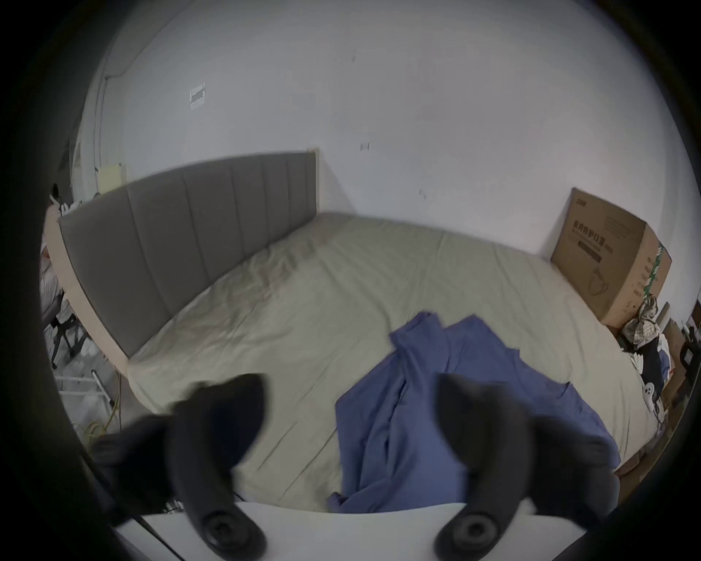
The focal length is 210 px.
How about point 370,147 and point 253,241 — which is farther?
point 370,147

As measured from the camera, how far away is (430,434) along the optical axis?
0.24m

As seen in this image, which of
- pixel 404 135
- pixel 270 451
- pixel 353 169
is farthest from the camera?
pixel 353 169

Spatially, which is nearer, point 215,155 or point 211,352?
point 211,352

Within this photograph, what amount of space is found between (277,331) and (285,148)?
3.687ft

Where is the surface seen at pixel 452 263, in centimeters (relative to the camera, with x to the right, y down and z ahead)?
(37.5, -6.3, 70.1)

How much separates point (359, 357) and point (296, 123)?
1.24m

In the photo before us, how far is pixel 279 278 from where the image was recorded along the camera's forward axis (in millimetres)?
563

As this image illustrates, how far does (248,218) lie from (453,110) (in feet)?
3.49

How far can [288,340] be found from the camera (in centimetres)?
38.9

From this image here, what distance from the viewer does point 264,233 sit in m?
0.72

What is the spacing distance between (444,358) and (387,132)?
1.04 meters

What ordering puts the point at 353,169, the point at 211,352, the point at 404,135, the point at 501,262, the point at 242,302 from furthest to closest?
1. the point at 353,169
2. the point at 404,135
3. the point at 501,262
4. the point at 242,302
5. the point at 211,352

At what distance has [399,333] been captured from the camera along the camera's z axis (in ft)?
1.37

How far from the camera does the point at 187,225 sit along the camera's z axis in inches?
15.86

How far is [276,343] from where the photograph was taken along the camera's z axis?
0.38 m

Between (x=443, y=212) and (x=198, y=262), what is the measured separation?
1.12 metres

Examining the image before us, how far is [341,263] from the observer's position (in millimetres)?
648

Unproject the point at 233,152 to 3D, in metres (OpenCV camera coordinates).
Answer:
(-0.815, -0.897, 1.108)

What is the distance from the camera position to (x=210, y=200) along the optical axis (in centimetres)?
45.4

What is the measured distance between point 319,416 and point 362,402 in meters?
0.07

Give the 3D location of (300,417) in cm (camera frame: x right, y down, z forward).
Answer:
(-7.7, 20.7, 26.5)

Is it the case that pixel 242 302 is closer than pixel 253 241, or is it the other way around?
pixel 242 302
